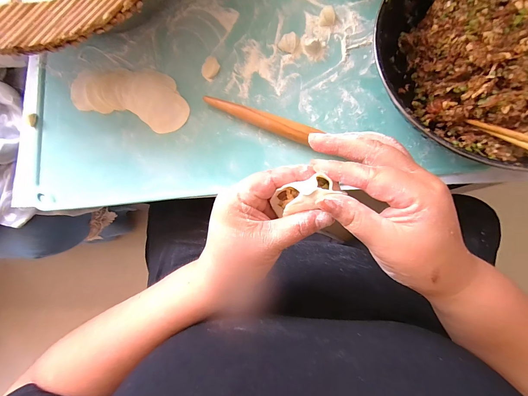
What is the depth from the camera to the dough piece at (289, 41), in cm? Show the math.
Edges: (277, 43), (299, 43)
True size across the line of sight ≈ 3.4 cm
Size in the image = 299 − 277 = 22 px
Focal length ≈ 270 px
Distance = focal length × true size / size in the image = 270 × 3.4 / 22 = 41.7 cm
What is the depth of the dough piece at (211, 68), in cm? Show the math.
Edges: (216, 58), (204, 78)
True size across the line of sight ≈ 3.7 cm
Size in the image = √((216 − 204)² + (78 − 58)²) = 23 px
Distance = focal length × true size / size in the image = 270 × 3.7 / 23 = 43.4 cm
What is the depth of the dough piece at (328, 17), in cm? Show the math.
Edges: (327, 5), (327, 26)
True size across the line of sight ≈ 3.4 cm
Size in the image = 26 − 5 = 21 px
Distance = focal length × true size / size in the image = 270 × 3.4 / 21 = 43.7 cm
